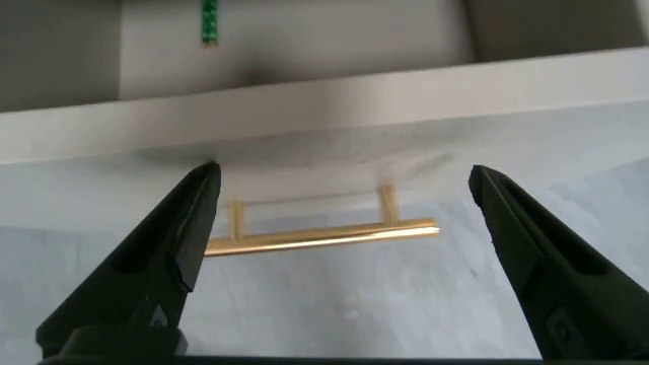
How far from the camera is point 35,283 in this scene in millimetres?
705

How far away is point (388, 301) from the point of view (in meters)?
0.638

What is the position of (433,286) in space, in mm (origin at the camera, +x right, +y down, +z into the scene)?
(215, 206, 641)

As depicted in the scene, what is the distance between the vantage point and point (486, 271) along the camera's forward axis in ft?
2.110

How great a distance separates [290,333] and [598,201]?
67.7cm

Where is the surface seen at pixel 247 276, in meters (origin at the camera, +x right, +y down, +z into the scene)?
(-0.153, 0.197, 0.678)

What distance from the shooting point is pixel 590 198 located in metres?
0.672

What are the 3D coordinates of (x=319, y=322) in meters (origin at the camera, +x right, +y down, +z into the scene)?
(-0.005, 0.276, 0.638)

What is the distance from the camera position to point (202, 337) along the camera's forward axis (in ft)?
2.168

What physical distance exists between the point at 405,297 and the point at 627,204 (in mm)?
494

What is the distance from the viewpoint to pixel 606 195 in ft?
2.207

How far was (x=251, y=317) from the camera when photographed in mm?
660

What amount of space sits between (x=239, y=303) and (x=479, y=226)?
508mm

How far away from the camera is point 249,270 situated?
0.680 m

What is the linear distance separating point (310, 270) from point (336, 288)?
0.203 ft

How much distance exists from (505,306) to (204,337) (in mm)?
589

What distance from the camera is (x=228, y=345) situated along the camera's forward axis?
65.6 cm
